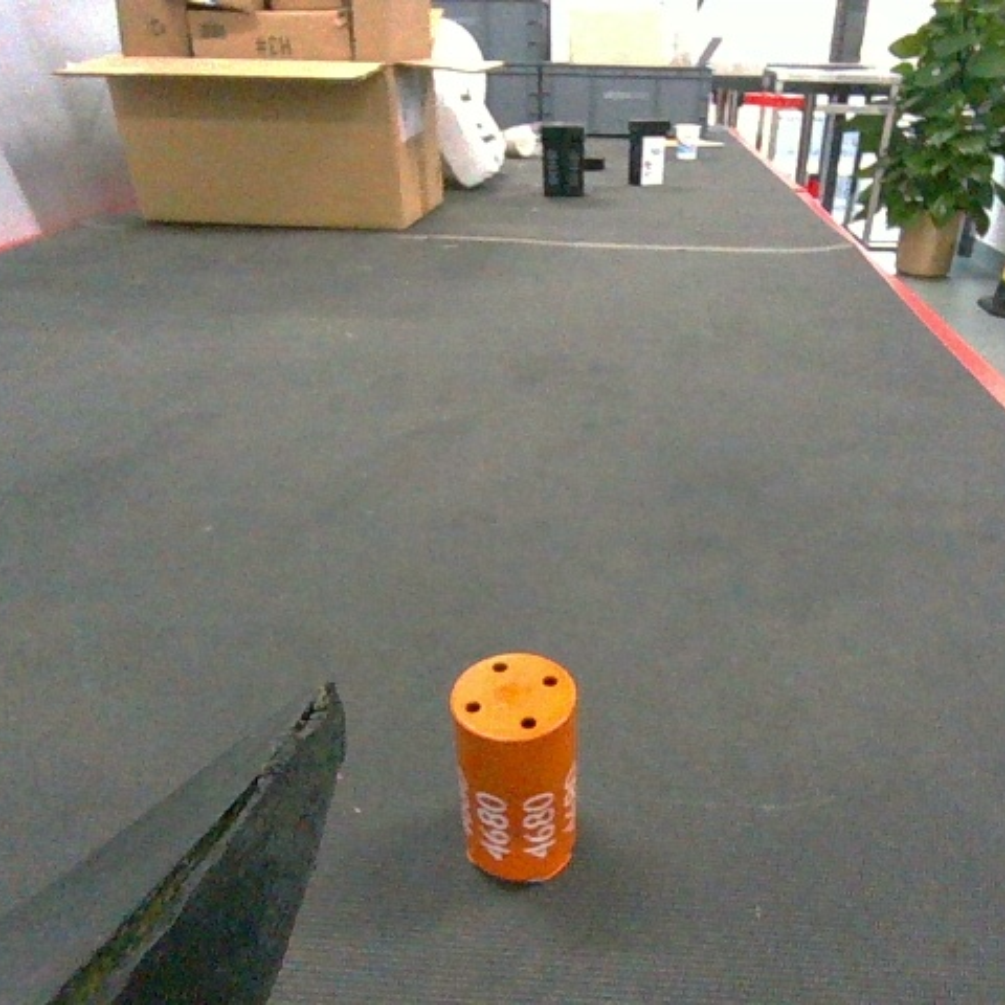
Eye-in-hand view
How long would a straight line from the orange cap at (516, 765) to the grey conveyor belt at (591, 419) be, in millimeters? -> 479 mm
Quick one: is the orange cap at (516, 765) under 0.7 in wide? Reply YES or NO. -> NO
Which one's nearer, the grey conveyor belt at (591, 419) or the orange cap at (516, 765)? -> the orange cap
